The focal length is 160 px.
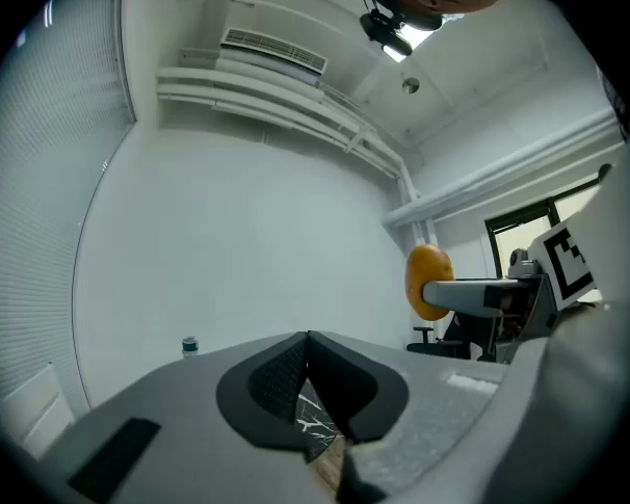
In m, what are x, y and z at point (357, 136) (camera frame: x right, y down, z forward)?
(0.474, -1.271, 1.474)

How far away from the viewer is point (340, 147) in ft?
5.34

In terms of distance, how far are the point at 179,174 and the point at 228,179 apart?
0.42m

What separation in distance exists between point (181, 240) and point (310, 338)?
121.4 centimetres

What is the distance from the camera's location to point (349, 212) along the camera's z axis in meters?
1.75

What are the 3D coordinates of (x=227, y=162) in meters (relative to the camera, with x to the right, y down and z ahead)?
(-0.782, -0.806, 1.175)

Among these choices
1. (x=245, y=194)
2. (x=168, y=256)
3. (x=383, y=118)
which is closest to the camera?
(x=168, y=256)

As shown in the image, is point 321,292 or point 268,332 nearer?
point 268,332

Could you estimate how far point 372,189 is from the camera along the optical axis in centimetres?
213.1

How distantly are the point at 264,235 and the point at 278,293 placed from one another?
0.47m

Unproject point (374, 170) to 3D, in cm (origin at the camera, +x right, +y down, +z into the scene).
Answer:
(99.7, -134.0, 234.9)

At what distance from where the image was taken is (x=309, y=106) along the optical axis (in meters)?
1.16

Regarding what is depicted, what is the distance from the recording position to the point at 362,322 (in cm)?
145.7

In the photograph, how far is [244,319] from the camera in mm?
975

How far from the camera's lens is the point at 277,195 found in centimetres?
134.2

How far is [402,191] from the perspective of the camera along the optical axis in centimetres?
198.0

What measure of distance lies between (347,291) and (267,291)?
75.6cm

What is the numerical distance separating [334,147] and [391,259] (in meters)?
1.74

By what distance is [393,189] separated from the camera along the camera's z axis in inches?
90.38

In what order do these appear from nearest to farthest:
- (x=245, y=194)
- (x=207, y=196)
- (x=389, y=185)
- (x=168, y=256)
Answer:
(x=168, y=256) → (x=207, y=196) → (x=245, y=194) → (x=389, y=185)

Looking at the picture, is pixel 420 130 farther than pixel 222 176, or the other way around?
pixel 420 130

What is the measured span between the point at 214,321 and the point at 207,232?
0.63m
